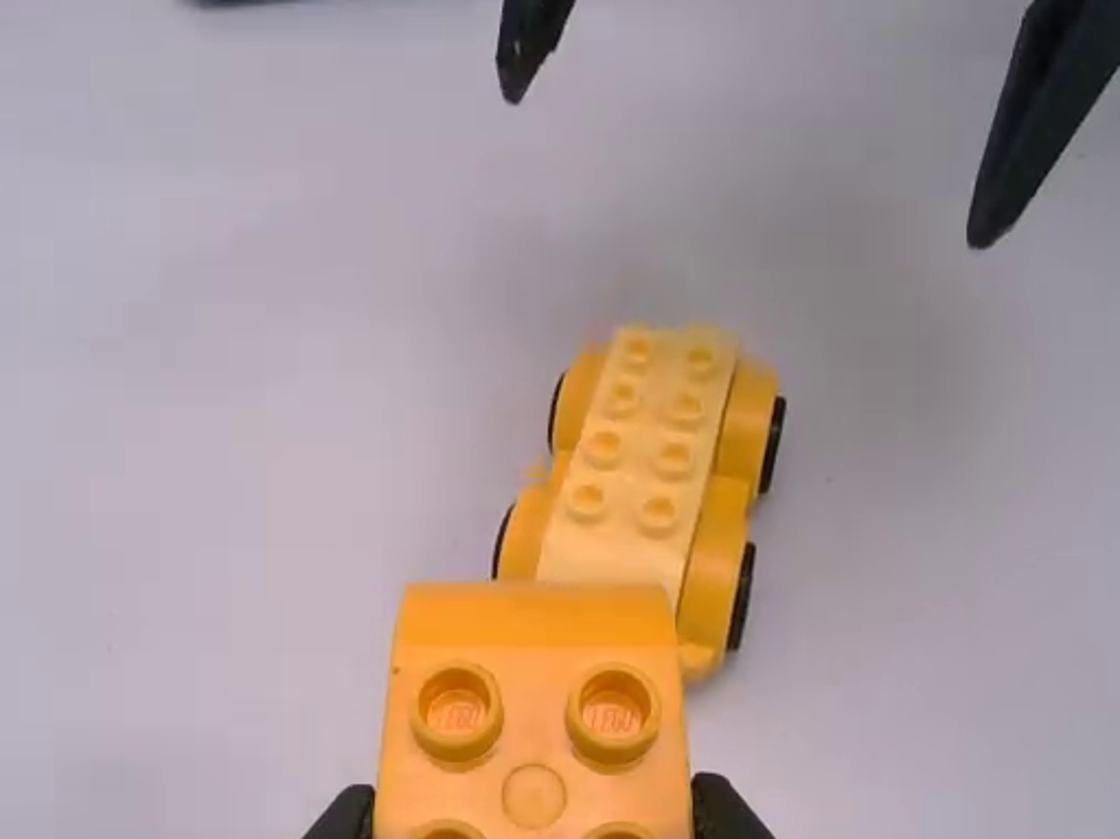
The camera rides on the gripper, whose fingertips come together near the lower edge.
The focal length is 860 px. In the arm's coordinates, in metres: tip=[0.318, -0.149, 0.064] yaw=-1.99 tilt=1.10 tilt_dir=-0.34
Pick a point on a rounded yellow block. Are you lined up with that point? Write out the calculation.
Rounded yellow block: pixel (533, 800)
Spot straight below the gripper: (533, 831)
Error right in the image ≈ 0.002 m
Error up in the image ≈ 0.000 m
Image right, in the arm's axes = (cos(yaw), sin(yaw)) = (cos(-1.99), sin(-1.99)) = (-0.407, -0.913)
Image up, in the arm's axes = (-sin(yaw), cos(yaw)) = (0.913, -0.407)
Move = error right · image right + error up · image up = 0.002 · (-0.407, -0.913) + 0.000 · (0.913, -0.407) = (-0.001, -0.002) m
Target = tip + move = (0.318, -0.149) + (-0.001, -0.002) = (0.317, -0.151) m
Length of the move = √((-0.001)² + (-0.002)²) = 0.002 m
Lined up (within 0.02 m)? 0.002 < 0.02, so yes
